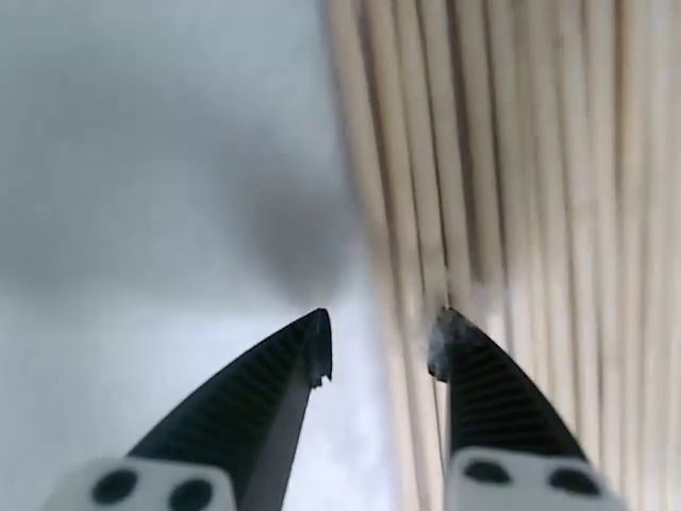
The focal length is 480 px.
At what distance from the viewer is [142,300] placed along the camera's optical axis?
126 mm

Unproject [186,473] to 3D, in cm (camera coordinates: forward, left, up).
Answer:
(7.7, 2.6, -3.5)

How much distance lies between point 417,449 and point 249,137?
10.2cm

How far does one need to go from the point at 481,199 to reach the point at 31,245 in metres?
0.113

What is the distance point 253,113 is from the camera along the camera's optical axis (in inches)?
4.50

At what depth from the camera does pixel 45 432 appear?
0.443 feet

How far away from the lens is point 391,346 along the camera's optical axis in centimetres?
13.4

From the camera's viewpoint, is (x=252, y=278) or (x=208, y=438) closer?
(x=208, y=438)

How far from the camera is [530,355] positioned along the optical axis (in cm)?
14.0

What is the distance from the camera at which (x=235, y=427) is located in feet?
0.300

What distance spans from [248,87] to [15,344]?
0.090m

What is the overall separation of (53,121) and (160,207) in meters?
0.029

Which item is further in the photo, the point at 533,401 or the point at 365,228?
the point at 365,228

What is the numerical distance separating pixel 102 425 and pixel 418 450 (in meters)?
0.092

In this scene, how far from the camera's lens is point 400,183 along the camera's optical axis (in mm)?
120

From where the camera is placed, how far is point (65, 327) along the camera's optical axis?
0.412 ft

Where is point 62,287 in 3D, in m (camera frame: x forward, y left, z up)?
(0.122, 0.073, -0.008)

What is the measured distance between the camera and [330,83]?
4.49 inches

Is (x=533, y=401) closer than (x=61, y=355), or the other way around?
(x=533, y=401)

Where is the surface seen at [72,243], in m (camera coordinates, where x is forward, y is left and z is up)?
(0.119, 0.069, 0.003)

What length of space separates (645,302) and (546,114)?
62 mm
